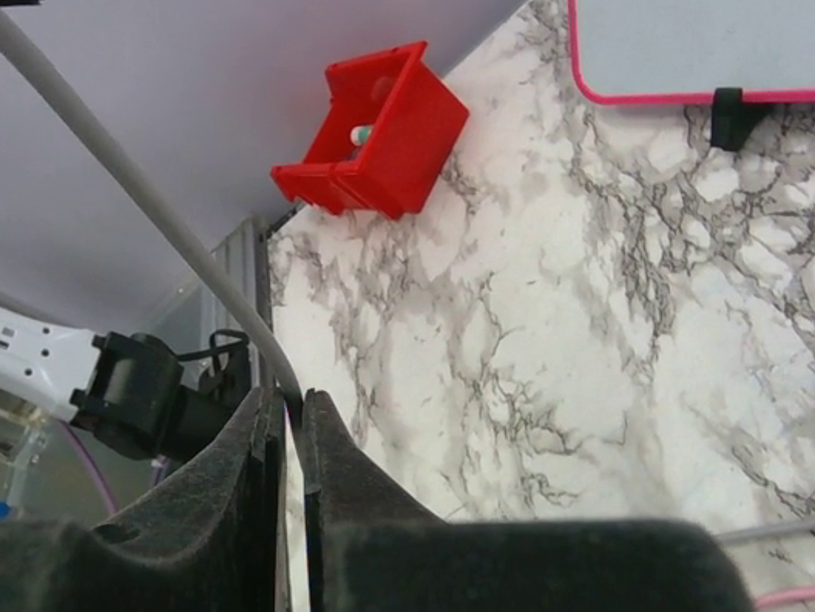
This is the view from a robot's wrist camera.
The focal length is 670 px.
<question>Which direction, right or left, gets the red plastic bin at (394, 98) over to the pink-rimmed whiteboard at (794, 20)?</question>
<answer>Right</answer>
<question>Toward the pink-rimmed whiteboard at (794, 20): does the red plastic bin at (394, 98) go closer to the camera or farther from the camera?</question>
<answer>Closer</answer>
